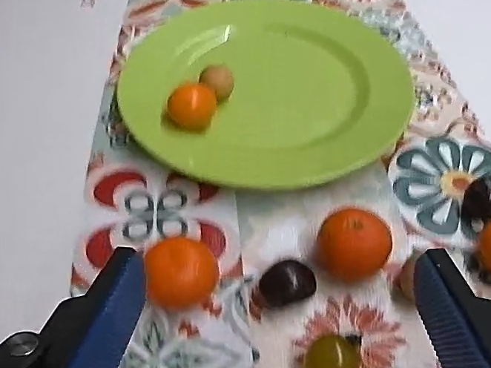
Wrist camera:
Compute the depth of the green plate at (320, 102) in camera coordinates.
33.5 cm
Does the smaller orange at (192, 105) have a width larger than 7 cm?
no
